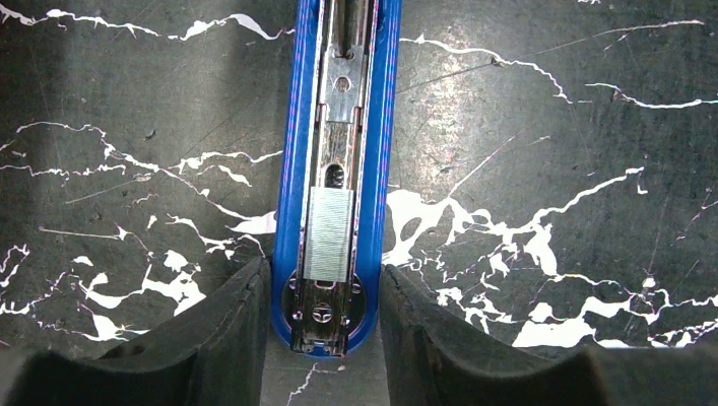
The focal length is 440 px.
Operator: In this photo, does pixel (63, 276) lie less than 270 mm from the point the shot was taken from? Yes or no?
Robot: yes
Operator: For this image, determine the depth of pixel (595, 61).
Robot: about 162 mm
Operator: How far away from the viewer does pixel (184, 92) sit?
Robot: about 143 mm
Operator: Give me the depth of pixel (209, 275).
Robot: about 148 mm
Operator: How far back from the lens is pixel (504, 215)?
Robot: about 161 mm
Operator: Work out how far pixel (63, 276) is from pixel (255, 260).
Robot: about 66 mm
